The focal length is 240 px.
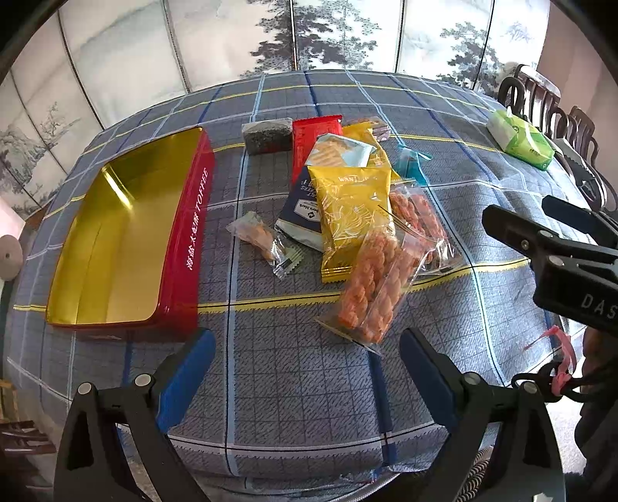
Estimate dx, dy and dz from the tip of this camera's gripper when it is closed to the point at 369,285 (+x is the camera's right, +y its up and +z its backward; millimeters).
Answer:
(41, 19, -23)

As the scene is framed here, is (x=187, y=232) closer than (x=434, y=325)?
No

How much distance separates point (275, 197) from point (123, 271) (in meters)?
0.183

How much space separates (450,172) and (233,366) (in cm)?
31.2

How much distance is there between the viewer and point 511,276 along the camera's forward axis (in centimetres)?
17.5

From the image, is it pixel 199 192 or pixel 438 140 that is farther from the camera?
pixel 438 140

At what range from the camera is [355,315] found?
0.149 meters

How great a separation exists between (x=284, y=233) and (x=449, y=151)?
0.270 m

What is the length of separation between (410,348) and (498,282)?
155mm

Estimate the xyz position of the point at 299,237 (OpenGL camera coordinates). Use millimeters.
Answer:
(-7, 20, -194)

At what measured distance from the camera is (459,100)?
15.47 inches

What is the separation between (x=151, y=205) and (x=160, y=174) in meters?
0.059

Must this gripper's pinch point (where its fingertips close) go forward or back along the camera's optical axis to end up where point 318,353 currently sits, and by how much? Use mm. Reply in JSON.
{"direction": "forward", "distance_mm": 24}

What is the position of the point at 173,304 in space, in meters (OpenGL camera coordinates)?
(-0.090, -0.028, -0.140)

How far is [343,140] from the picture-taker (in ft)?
0.686

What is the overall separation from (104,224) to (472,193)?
0.468 m

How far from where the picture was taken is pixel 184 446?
4.46 inches

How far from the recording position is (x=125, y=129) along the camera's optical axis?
394 millimetres

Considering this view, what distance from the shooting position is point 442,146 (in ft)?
0.903

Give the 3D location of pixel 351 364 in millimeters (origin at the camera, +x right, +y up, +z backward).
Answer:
(29, -69, -148)

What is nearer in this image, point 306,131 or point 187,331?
point 187,331

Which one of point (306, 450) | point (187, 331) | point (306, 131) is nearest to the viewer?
point (306, 450)

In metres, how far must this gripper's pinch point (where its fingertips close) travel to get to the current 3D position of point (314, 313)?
0.040

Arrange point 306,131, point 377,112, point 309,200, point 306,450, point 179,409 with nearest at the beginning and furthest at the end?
point 179,409
point 306,450
point 309,200
point 306,131
point 377,112

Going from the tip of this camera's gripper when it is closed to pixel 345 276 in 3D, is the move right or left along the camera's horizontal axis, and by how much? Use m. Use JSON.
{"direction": "right", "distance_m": 0.029}

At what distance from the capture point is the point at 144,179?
26.4 centimetres

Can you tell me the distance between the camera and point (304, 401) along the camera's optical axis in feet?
0.445
